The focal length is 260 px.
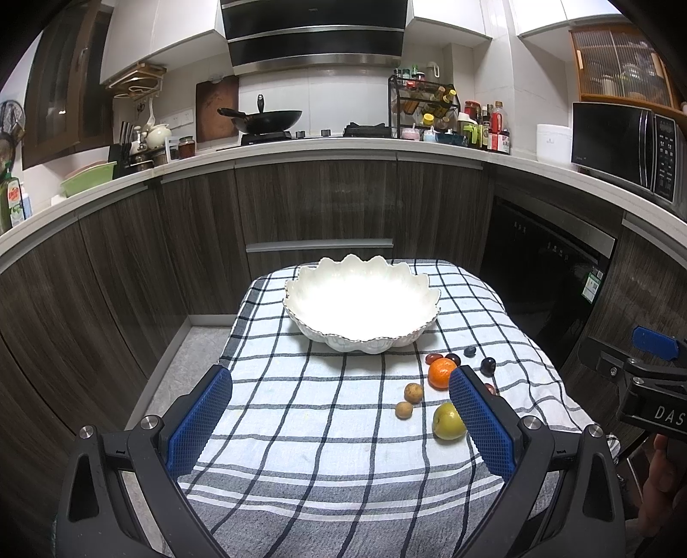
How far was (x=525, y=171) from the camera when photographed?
0.629m

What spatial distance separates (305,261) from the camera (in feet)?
3.370

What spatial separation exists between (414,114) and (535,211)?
87.5cm

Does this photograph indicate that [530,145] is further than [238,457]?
Yes

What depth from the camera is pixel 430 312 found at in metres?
0.434

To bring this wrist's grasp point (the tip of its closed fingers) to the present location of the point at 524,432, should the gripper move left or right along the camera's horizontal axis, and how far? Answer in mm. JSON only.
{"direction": "right", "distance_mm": 57}

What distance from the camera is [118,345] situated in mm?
634

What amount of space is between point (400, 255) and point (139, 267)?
3.352ft

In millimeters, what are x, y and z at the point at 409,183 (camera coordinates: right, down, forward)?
(250, -394, 877)

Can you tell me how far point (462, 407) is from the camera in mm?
91

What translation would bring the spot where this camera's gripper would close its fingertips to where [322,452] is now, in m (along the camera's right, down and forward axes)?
(-0.021, 0.154, 0.139)

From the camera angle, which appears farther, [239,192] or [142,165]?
[142,165]

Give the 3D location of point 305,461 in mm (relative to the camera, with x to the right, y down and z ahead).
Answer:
(-41, 196, 259)

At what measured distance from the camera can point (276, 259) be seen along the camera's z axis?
1.022 meters

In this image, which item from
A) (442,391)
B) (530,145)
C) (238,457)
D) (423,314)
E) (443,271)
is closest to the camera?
(238,457)

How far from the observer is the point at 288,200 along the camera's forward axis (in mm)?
899

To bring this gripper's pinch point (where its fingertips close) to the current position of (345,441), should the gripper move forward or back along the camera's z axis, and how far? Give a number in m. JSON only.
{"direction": "forward", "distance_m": 0.153}

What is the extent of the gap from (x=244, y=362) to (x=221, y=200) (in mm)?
727

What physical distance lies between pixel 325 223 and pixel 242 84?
3.308 feet

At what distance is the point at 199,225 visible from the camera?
925 millimetres

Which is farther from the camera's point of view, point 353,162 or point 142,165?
point 142,165

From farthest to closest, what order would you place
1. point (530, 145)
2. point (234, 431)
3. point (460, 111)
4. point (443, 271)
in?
1. point (460, 111)
2. point (530, 145)
3. point (443, 271)
4. point (234, 431)

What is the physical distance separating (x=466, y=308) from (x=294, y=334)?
0.355 metres

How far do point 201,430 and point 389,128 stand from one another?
3.830ft

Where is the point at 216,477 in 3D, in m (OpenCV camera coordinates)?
(-0.142, 0.212, 0.223)

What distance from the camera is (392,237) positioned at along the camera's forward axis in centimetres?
98.9

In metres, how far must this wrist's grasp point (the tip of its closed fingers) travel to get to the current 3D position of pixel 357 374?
0.269
